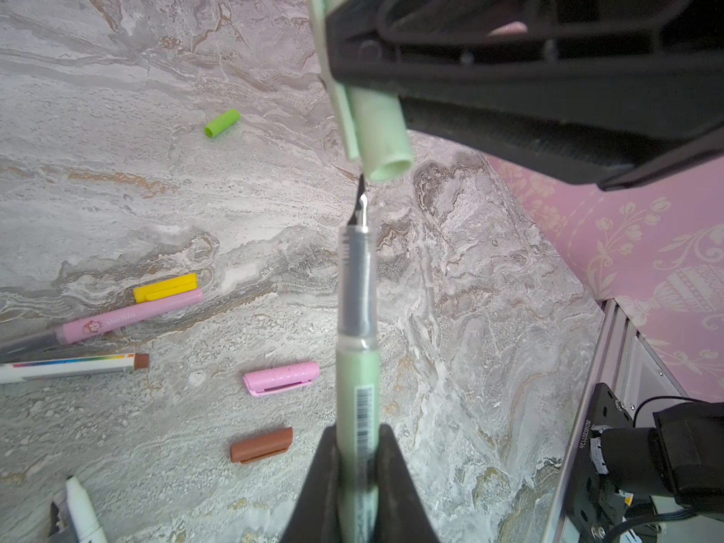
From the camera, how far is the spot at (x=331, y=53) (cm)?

Approximately 7.3 centimeters.

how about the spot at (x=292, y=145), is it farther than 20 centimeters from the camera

Yes

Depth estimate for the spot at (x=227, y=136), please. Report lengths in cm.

Approximately 31.4 centimeters.

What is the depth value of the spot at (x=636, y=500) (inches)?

I'd estimate 14.1 inches.

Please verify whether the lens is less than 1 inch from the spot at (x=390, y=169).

No

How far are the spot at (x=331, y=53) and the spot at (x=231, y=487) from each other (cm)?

Around 24.0 centimeters, point to point.

